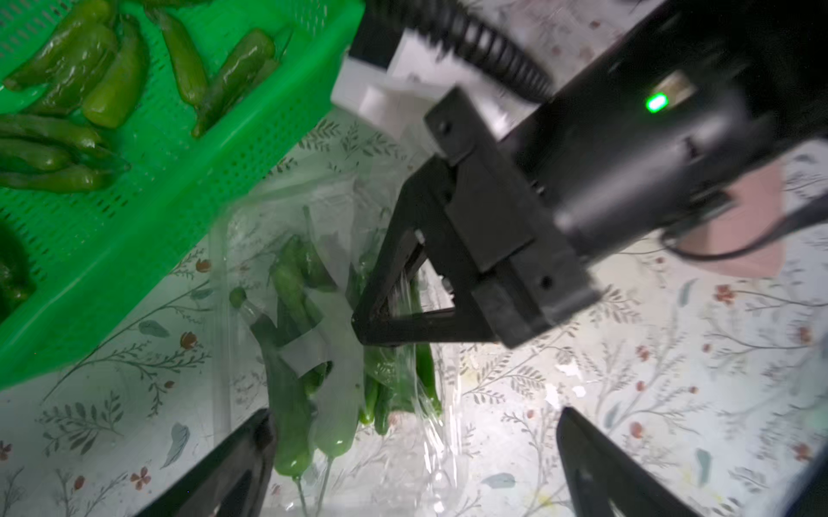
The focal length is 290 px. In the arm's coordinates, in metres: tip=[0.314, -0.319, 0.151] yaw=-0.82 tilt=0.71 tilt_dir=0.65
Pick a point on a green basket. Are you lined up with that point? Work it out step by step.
Green basket: at (134, 233)
Going straight down, the gripper lands at: (399, 370)
Error right in the picture: about -0.128 m
Error up in the picture: about 0.069 m
Picture right, in the arm's axes = (cos(yaw), sin(yaw)) = (cos(-0.82), sin(-0.82)) = (0.682, -0.731)
Picture up, in the arm's axes = (-sin(yaw), cos(yaw)) = (0.731, 0.682)
Move = error right * picture right + error up * picture up = -0.128 * (0.682, -0.731) + 0.069 * (0.731, 0.682) = (-0.037, 0.141) m
Goal = tip + move = (0.314, -0.319) + (-0.037, 0.141) = (0.277, -0.178) m
Length of the move = sqrt((-0.037)^2 + 0.141^2) = 0.146 m
Lined up (within 0.02 m)? 0.146 >= 0.02, so no
